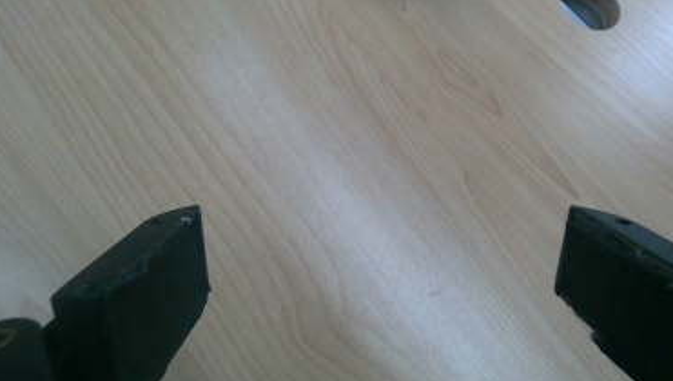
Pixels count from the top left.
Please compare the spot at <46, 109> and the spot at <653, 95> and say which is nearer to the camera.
The spot at <46, 109>, by the look of it.
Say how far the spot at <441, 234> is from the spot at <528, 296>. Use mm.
About 61 millimetres, straight-line.
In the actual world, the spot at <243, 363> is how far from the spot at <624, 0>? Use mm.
My estimate is 378 millimetres.
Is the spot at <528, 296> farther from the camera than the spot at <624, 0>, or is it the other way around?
I think the spot at <624, 0>.
